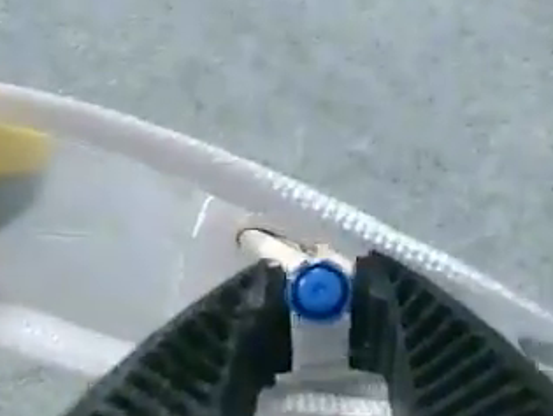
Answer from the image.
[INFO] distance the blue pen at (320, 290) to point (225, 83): 28cm.
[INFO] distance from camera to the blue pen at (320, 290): 14cm.
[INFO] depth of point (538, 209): 33cm.
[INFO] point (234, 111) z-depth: 39cm.
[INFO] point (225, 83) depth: 41cm.
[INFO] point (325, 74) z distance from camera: 39cm.
